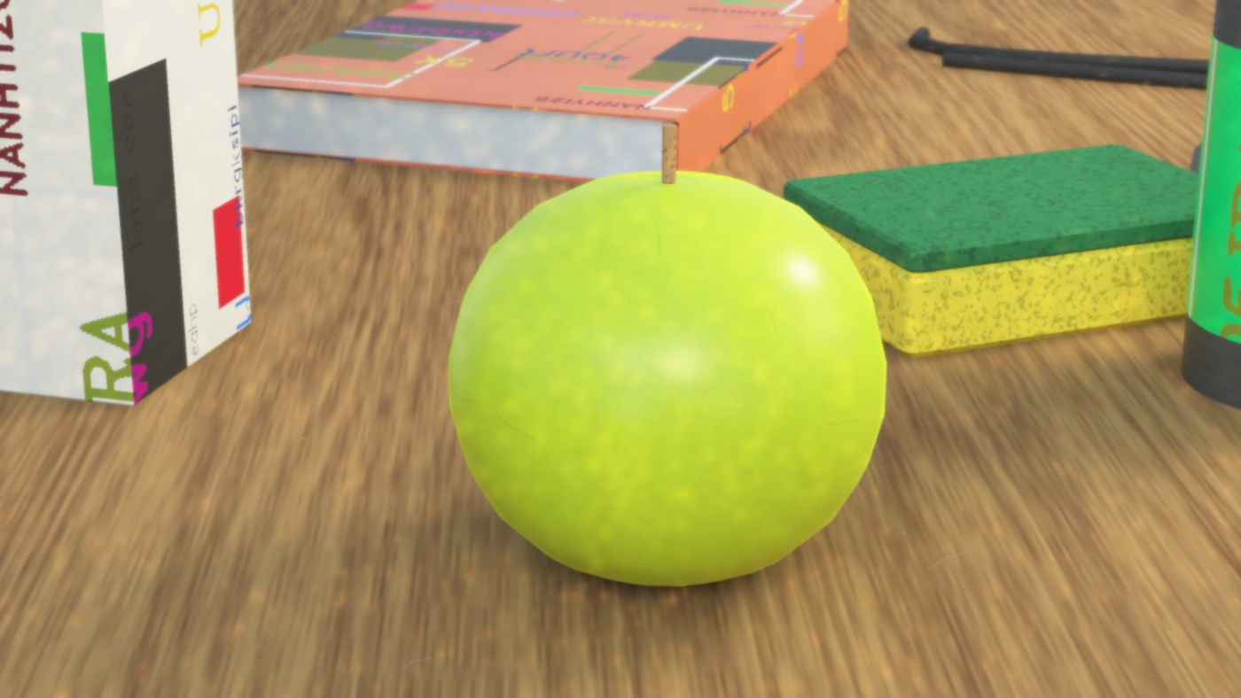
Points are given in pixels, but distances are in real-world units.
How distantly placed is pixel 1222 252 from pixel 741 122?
0.839 ft

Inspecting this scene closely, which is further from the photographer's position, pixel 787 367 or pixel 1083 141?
pixel 1083 141

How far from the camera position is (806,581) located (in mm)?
388

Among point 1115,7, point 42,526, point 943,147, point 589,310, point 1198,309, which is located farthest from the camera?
point 1115,7

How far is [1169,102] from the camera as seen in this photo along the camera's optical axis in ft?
2.460

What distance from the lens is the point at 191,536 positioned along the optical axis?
1.331ft

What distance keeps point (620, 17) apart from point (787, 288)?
440 mm

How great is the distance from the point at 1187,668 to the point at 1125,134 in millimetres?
377

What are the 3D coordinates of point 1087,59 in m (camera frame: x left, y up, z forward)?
(-0.173, 0.107, 0.799)

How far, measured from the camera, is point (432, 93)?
2.172 feet

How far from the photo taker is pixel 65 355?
1.540 feet

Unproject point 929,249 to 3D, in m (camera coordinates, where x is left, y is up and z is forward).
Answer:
(-0.070, 0.023, 0.491)

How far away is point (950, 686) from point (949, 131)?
0.384 m

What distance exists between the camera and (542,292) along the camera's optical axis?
0.356 metres

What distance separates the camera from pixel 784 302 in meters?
0.353

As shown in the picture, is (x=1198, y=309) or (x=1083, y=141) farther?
(x=1083, y=141)

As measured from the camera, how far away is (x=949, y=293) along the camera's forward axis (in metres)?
0.496
